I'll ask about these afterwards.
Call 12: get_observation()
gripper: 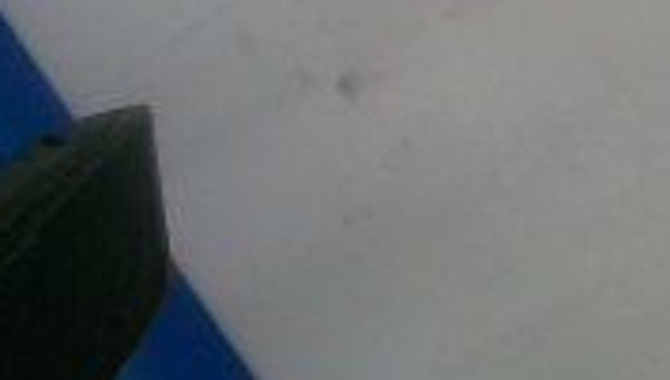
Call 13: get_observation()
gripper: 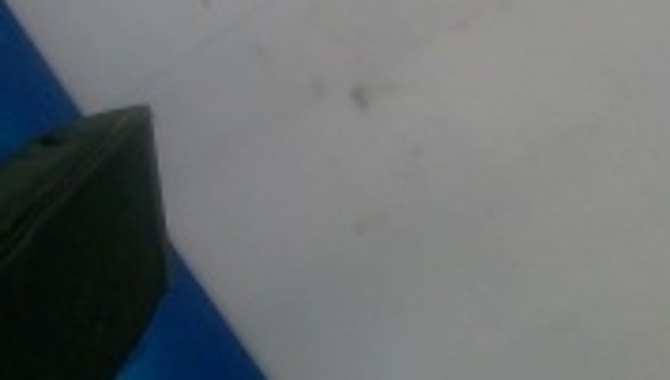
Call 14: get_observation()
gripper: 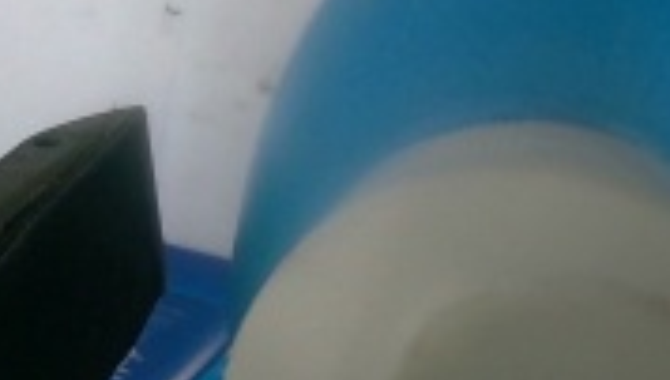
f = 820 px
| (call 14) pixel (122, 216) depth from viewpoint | 95 millimetres |
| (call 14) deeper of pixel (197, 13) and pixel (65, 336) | pixel (197, 13) |
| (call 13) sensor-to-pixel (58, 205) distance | 77 millimetres |
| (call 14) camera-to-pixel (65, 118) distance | 377 millimetres |
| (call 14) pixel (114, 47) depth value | 362 millimetres |
